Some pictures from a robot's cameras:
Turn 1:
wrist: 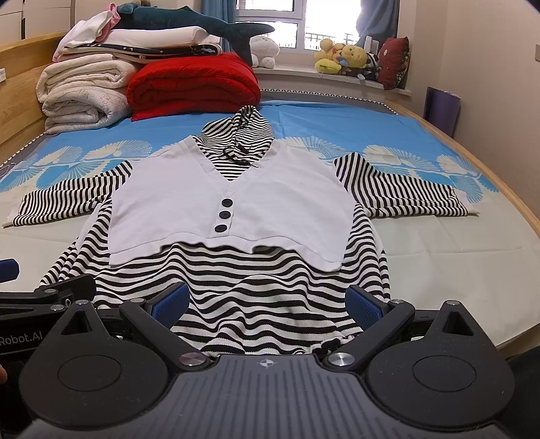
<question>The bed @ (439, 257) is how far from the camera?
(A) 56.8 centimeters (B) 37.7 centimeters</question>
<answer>B</answer>
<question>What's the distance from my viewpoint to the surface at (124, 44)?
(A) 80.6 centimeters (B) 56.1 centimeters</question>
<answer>A</answer>
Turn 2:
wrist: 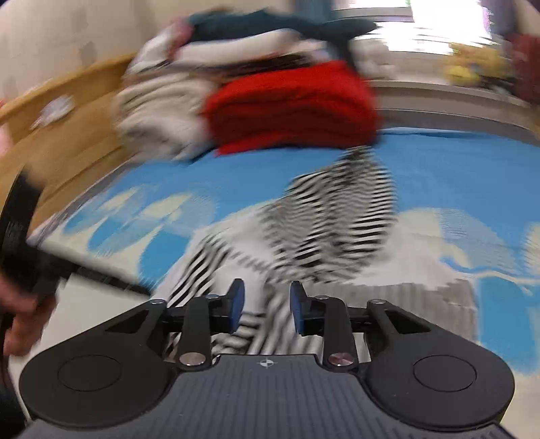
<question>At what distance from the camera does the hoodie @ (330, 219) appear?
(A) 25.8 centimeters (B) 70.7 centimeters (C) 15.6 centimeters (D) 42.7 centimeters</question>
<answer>D</answer>
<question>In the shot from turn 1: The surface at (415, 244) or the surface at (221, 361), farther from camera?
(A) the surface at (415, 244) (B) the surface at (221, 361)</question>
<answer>A</answer>
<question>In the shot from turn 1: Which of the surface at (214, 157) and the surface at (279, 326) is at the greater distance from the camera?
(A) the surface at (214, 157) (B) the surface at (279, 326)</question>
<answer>A</answer>
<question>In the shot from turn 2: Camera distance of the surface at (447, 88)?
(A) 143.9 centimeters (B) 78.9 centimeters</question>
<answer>B</answer>
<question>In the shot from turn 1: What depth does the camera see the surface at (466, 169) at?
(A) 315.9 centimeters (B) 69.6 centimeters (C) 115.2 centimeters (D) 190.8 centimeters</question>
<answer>B</answer>
